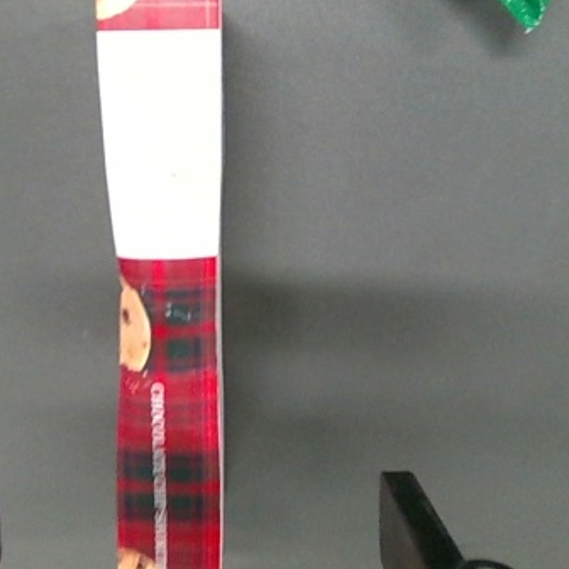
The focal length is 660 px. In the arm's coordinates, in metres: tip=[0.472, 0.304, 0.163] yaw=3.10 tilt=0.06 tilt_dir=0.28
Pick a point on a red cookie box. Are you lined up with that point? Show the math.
Red cookie box: at (165, 293)
Going straight down, the gripper lands at: (209, 368)
Error right in the image ≈ -0.015 m
Error up in the image ≈ 0.028 m
Image right, in the arm's axes = (cos(yaw), sin(yaw)) = (cos(3.10), sin(3.10)) = (-0.999, 0.042)
Image up, in the arm's axes = (-sin(yaw), cos(yaw)) = (-0.042, -0.999)
Move = error right × image right + error up × image up = -0.015 × (-0.999, 0.042) + 0.028 × (-0.042, -0.999) = (0.014, -0.029) m
Goal = tip + move = (0.472, 0.304) + (0.014, -0.029) = (0.486, 0.275) m
Length of the move = √(0.014² + (-0.029)²) = 0.032 m
Lined up (within 0.02 m)? 0.032 ≥ 0.02, so no
